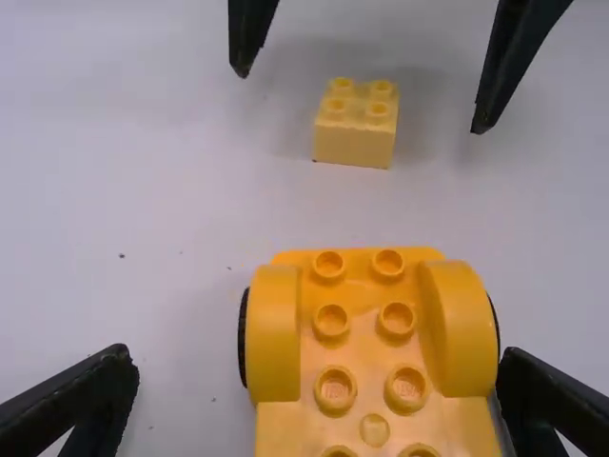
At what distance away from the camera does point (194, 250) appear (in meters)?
0.13

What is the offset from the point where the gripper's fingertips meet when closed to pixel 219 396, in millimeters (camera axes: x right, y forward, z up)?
(-26, 8, -11)

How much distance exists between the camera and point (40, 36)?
0.791 ft

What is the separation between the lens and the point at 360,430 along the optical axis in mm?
78

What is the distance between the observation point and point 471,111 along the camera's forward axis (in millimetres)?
183

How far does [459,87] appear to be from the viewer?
196mm

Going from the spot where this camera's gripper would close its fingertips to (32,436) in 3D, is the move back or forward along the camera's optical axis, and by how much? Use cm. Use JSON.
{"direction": "back", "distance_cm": 3.3}

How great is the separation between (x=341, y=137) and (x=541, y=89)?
0.12 metres

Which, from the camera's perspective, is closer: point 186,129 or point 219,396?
point 219,396

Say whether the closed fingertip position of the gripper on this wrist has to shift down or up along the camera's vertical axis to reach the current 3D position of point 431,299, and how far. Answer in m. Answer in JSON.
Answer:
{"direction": "up", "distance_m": 0.018}

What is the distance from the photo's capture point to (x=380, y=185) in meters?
0.15

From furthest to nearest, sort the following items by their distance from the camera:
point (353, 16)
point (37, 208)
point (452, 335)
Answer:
point (353, 16)
point (37, 208)
point (452, 335)

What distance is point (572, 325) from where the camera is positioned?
0.375 feet

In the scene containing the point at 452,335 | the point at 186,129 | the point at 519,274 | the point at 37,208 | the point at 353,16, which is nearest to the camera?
the point at 452,335

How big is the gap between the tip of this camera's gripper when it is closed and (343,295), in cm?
2.0

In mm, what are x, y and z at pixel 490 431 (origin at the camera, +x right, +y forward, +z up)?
(37, 77, -42)

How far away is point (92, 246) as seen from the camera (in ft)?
0.45

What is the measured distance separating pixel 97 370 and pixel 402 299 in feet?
0.24

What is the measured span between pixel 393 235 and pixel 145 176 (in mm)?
106

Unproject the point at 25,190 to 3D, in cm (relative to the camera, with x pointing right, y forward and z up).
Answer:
(-12.0, 15.4, 1.7)

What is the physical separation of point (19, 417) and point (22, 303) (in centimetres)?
7.9

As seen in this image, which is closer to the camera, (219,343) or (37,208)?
(219,343)

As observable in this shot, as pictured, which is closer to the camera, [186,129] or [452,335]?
[452,335]

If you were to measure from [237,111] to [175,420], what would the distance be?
0.14 m

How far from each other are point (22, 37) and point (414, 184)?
269 mm

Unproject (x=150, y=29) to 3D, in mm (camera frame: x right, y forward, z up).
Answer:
(-108, 245, 135)

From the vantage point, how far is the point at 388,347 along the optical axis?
0.291 feet
